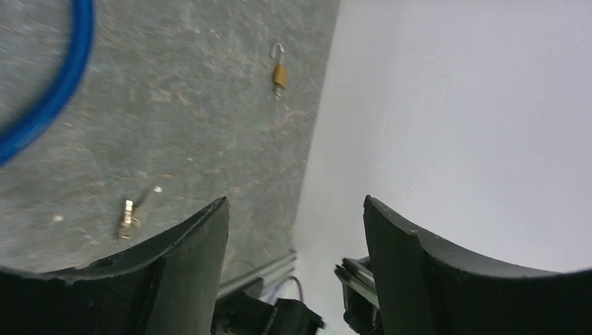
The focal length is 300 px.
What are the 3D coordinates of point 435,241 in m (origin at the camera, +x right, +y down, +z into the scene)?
(0.041, 0.022, 0.092)

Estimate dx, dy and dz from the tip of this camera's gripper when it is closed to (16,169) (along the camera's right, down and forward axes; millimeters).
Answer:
(-190, -18, 53)

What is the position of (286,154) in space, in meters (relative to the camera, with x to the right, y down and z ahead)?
(-0.030, -0.029, 0.625)

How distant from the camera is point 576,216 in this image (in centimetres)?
61.8

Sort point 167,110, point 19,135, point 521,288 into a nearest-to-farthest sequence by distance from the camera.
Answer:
point 521,288
point 19,135
point 167,110

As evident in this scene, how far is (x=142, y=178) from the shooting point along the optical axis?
299mm

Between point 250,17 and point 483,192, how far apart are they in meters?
0.604

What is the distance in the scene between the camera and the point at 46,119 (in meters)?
0.204

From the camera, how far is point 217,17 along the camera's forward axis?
357 mm

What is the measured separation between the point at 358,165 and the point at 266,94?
1.156 ft

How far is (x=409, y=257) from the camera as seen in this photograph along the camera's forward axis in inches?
3.52

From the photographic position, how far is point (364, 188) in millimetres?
757

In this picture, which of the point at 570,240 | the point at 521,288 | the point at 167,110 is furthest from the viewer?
the point at 570,240

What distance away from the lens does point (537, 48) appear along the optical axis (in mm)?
656

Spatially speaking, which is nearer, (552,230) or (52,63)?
(52,63)

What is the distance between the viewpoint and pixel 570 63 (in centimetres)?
63.6

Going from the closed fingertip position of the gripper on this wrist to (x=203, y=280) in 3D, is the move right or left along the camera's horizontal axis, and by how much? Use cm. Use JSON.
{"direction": "left", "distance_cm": 3.3}

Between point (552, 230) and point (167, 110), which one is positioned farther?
point (552, 230)

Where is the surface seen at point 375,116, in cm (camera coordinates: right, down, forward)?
(18.8, -13.2, 75.8)

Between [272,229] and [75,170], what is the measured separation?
42.8 cm

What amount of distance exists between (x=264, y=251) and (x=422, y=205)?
0.384 m

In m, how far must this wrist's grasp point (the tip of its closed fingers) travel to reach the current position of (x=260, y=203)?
0.414

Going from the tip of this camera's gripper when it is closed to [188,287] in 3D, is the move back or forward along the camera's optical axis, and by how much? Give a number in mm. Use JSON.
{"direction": "back", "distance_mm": 55}

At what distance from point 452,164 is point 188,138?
59.4 centimetres

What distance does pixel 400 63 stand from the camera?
0.747m

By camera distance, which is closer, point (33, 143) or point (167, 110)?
point (33, 143)

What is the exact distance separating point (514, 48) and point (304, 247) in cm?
68.1
